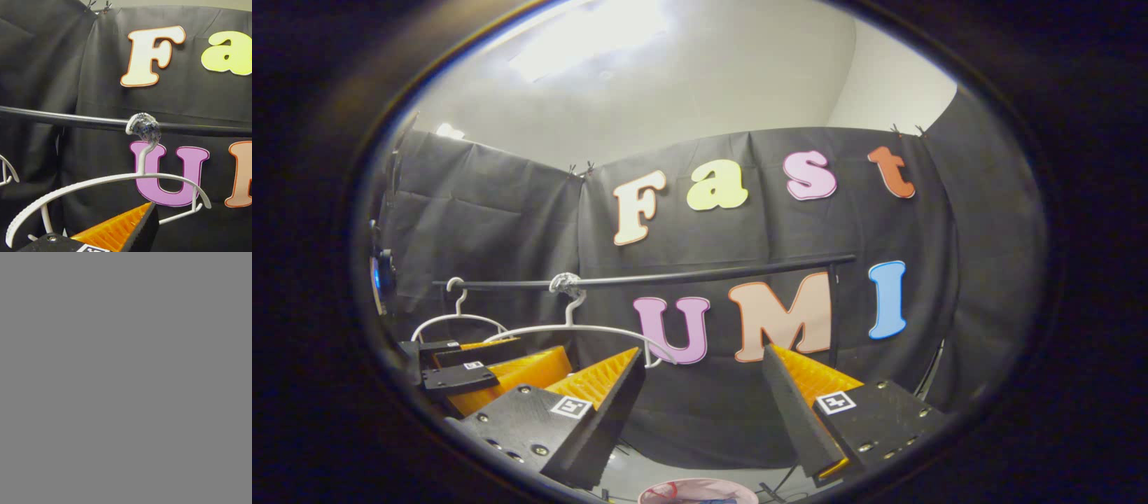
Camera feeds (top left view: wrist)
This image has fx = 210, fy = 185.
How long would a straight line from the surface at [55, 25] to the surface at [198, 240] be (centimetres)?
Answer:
About 116.9cm
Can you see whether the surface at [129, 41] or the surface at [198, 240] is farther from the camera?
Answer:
The surface at [129, 41]
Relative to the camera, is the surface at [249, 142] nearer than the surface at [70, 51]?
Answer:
Yes
